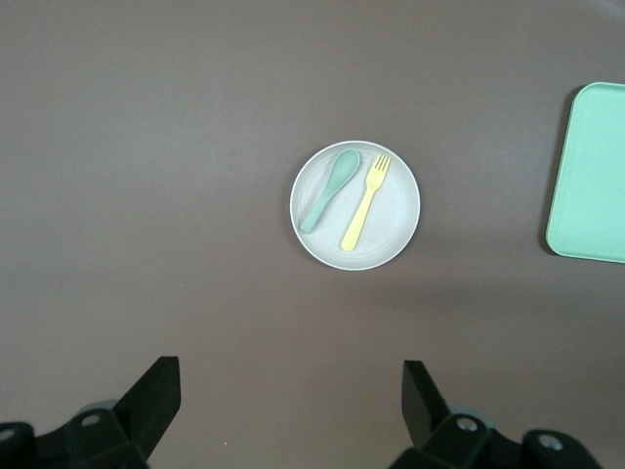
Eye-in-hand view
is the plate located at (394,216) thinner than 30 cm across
yes
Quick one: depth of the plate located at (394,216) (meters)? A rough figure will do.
The plate located at (394,216) sits about 0.59 m away.
